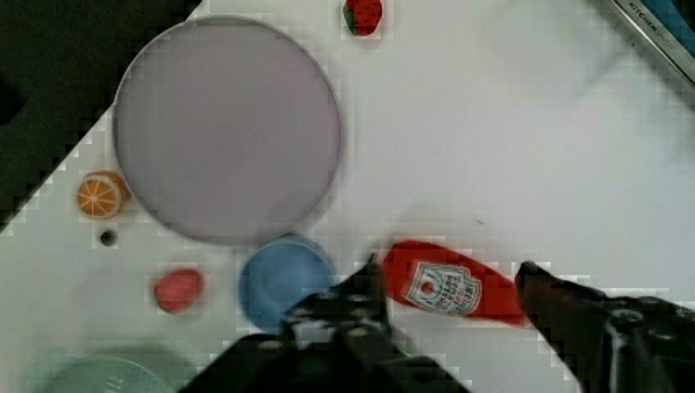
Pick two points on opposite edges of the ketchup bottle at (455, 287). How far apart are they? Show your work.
True size ≈ 6.6 cm
Edges: (448, 313), (464, 256)
Size in the image = sqrt((464 - 448)^2 + (313 - 256)^2) = 59 px
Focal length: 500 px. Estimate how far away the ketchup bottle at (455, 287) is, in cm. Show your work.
Depth = focal length * true size / size in the image = 500 * 6.6 / 59 = 55.9 cm
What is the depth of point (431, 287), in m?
0.549
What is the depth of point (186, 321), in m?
0.577
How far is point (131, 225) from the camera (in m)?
0.581
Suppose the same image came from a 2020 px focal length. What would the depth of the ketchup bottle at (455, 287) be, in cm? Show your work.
Depth = focal length * true size / size in the image = 2020 * 6.6 / 59 = 226.0 cm
